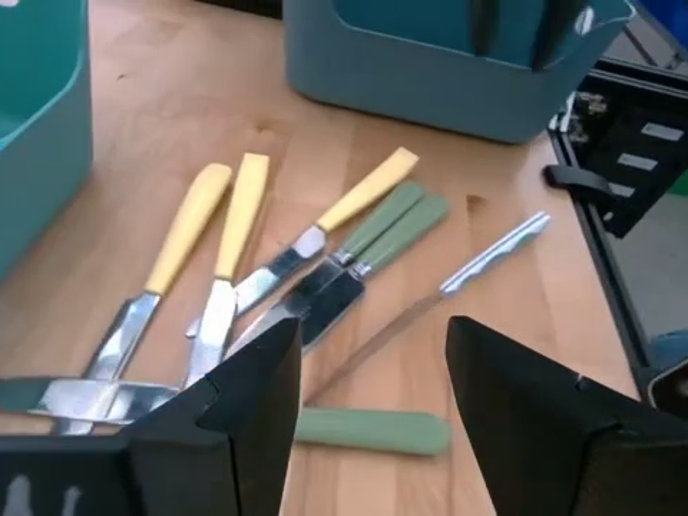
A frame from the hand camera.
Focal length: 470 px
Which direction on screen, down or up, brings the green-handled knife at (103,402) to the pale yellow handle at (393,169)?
Up
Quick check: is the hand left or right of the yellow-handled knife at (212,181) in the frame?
Right
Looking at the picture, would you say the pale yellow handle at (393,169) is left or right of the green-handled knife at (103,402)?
Right
